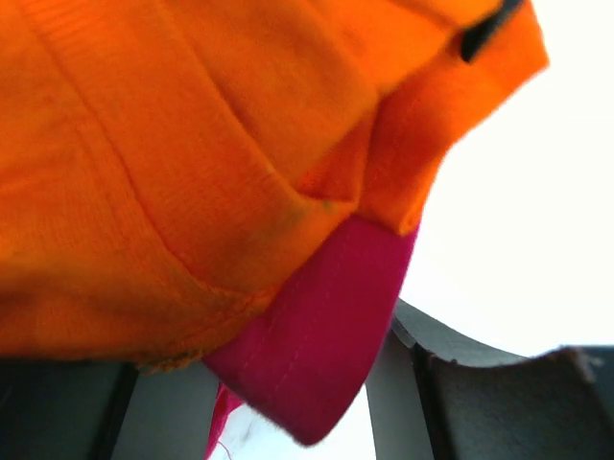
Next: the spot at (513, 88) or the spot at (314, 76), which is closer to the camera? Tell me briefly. The spot at (314, 76), it seems.
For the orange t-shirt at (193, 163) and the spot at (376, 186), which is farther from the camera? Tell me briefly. My answer is the spot at (376, 186).
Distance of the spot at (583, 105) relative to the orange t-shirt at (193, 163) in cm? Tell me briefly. Roughly 23.3 cm in a straight line.
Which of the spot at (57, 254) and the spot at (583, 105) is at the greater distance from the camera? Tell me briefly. The more distant is the spot at (583, 105).
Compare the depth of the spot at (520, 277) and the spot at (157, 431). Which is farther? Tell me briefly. I'd go with the spot at (520, 277).
